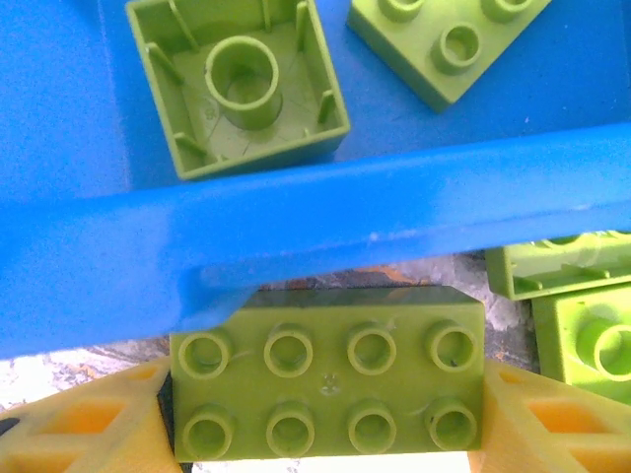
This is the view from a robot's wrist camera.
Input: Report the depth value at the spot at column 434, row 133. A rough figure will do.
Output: 9 cm
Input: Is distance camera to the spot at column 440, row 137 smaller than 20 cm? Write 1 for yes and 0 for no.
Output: 1
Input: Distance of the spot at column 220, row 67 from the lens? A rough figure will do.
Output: 7 cm
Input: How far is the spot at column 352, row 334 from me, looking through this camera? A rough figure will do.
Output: 8 cm
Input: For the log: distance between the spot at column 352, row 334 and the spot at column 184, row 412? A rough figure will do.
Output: 4 cm
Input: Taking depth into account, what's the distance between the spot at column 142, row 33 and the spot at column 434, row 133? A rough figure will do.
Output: 6 cm
